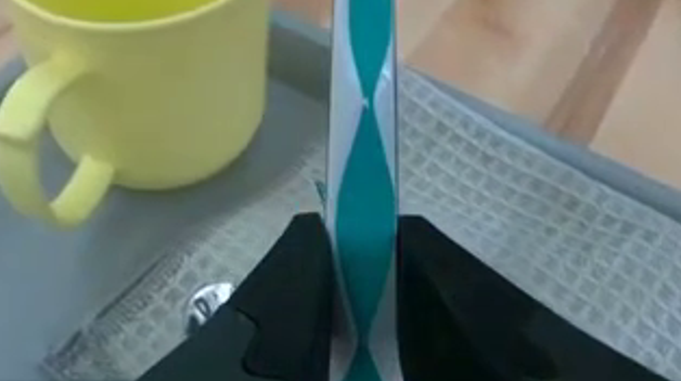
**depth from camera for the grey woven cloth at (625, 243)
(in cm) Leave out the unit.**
23.9

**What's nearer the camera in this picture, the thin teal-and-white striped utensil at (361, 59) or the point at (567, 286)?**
thin teal-and-white striped utensil at (361, 59)

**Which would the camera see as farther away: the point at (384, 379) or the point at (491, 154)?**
point at (491, 154)

